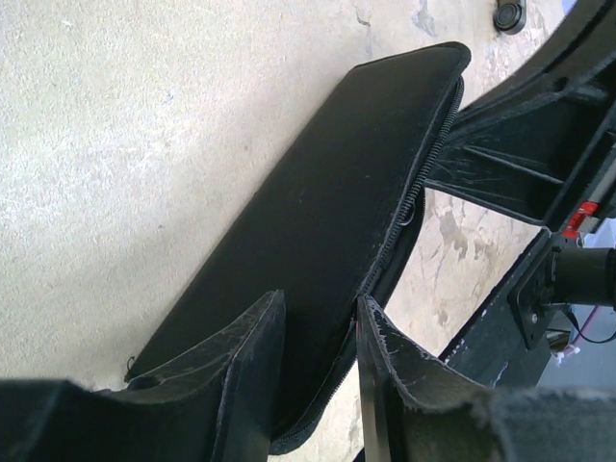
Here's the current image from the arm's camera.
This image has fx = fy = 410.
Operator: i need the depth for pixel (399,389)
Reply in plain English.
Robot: Pixel (399,389) lies at roughly 6.5 centimeters from the camera.
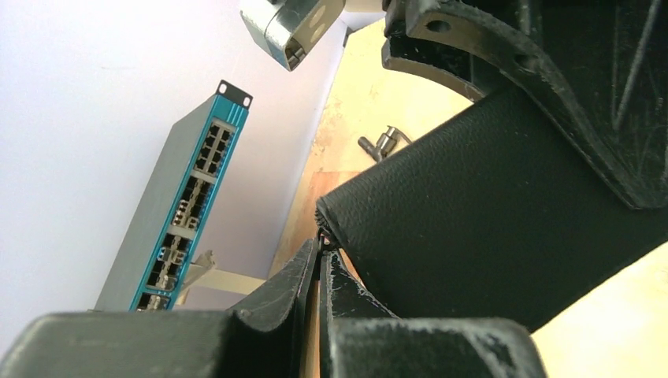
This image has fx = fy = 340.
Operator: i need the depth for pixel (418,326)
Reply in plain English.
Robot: Pixel (418,326) lies at roughly 3.3 centimeters from the camera.
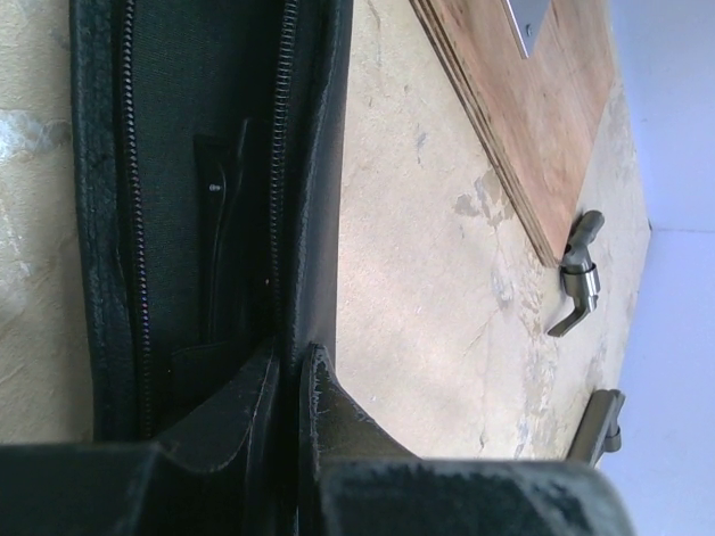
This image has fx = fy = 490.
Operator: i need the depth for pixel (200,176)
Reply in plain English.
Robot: Pixel (200,176) lies at roughly 16.2 centimeters from the camera.
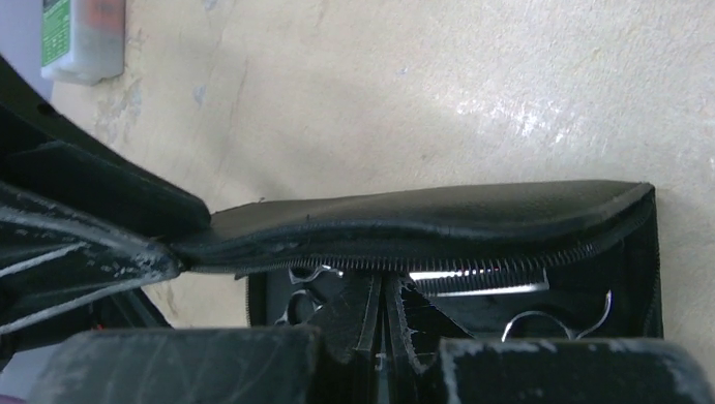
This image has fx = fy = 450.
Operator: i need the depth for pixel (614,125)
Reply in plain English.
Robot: Pixel (614,125) lies at roughly 15.3 centimeters from the camera.
